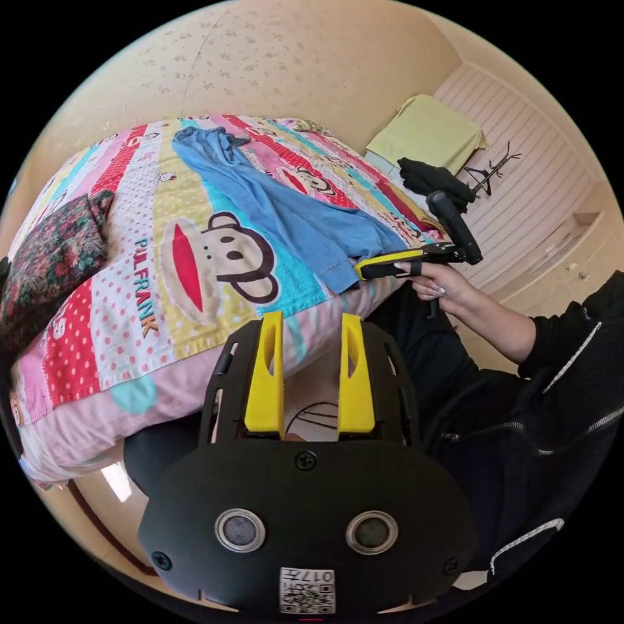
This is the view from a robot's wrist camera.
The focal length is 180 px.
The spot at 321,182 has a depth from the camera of 47.5cm.
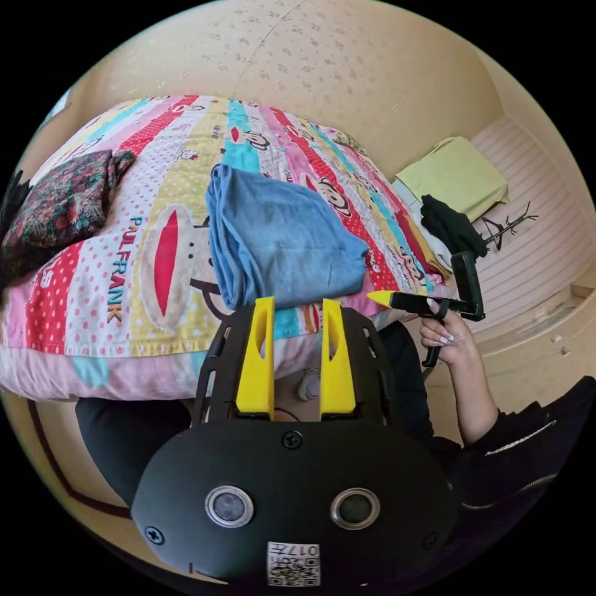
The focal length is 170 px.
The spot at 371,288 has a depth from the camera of 34.3cm.
